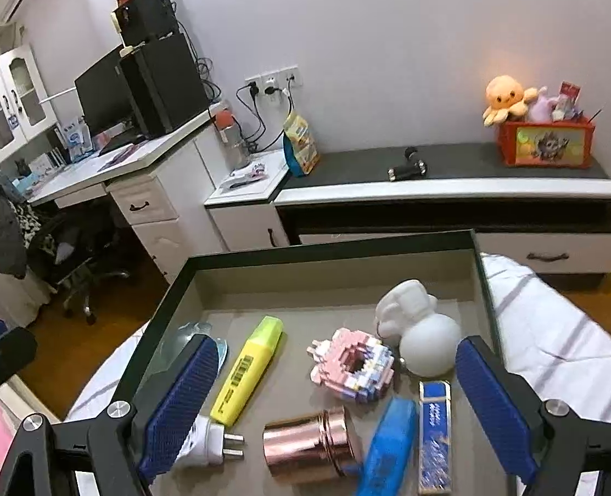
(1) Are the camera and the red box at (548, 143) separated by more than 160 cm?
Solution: no
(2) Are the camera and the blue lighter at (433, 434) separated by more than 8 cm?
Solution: yes
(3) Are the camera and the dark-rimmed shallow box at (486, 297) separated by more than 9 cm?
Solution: yes
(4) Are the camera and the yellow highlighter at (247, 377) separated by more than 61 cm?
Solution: no
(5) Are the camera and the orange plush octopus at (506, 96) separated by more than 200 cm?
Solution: no
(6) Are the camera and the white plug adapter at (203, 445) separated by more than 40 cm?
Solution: no
